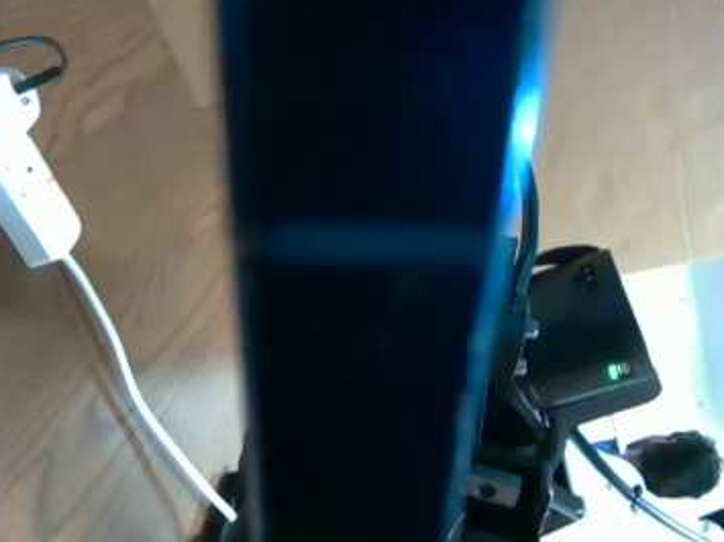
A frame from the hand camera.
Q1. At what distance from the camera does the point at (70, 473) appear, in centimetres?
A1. about 51.6 centimetres

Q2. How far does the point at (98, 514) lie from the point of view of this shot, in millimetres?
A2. about 538 millimetres

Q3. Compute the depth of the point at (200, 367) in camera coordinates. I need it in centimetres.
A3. about 74.4 centimetres

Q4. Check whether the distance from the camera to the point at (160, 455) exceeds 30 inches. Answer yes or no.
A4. no

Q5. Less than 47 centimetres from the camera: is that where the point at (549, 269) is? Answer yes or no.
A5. yes

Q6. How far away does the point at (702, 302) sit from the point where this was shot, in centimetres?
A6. about 375.7 centimetres

